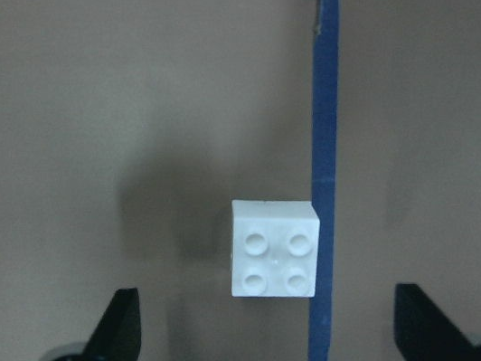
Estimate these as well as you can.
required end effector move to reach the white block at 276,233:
right by 0.5 cm / up by 2.4 cm / forward by 0.1 cm
